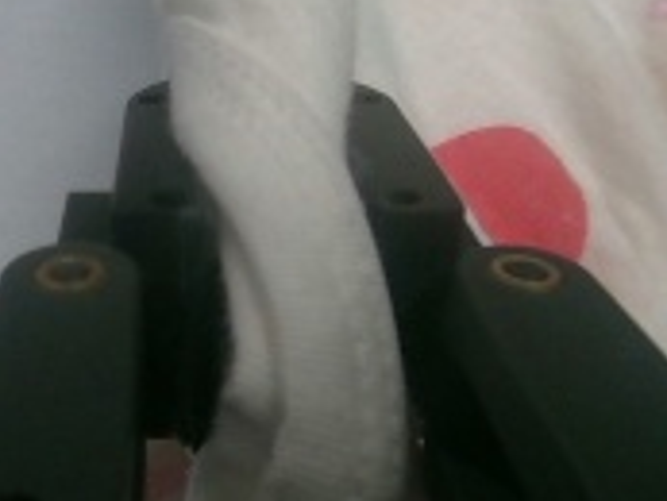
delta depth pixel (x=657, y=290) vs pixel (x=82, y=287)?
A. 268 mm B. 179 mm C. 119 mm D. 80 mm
D. 80 mm
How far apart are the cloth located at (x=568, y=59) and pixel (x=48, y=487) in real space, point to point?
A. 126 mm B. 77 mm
A. 126 mm
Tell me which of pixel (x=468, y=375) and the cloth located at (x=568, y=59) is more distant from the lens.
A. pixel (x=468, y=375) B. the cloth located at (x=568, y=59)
B. the cloth located at (x=568, y=59)
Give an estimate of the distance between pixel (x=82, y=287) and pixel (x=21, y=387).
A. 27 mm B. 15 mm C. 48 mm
B. 15 mm
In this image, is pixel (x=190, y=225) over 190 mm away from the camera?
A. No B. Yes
A. No
